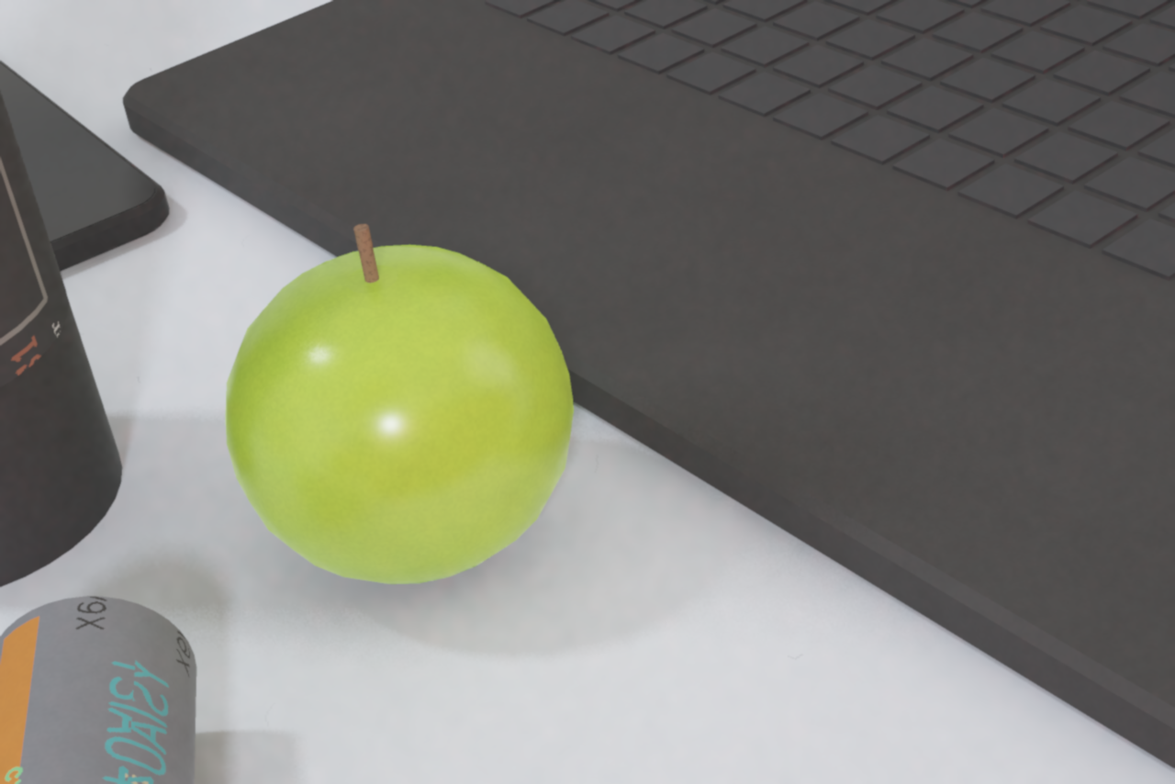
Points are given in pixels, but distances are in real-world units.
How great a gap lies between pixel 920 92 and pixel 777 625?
17.5 centimetres

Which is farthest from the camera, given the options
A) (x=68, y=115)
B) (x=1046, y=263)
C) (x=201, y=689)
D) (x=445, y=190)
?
(x=68, y=115)

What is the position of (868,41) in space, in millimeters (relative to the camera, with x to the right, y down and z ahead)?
(72, -89, 463)

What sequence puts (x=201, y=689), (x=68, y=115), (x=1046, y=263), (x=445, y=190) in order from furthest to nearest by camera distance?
(x=68, y=115) > (x=445, y=190) > (x=1046, y=263) > (x=201, y=689)

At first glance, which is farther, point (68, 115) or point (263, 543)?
point (68, 115)

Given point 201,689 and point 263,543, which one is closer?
point 201,689

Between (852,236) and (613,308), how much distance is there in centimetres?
5.5

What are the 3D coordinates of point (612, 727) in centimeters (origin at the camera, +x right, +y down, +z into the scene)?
(0.4, 5.5, 29.7)

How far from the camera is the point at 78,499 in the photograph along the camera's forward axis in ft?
1.146

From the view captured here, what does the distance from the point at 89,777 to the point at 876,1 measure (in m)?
0.312

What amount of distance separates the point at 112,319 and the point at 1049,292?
0.209 meters

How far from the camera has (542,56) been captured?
47.9cm

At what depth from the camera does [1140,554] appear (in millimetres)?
299

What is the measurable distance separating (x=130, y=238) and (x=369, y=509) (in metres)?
0.174

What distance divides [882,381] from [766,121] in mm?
111

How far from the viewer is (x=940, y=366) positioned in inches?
13.67

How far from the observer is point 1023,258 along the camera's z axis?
0.375 m

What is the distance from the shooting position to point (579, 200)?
1.361 ft

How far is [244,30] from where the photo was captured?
1.789 ft

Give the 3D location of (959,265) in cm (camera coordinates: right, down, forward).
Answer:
(7.7, -2.6, 37.5)

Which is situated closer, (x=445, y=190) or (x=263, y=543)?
(x=263, y=543)

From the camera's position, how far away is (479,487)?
0.302 meters

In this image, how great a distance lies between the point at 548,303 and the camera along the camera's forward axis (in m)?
0.381
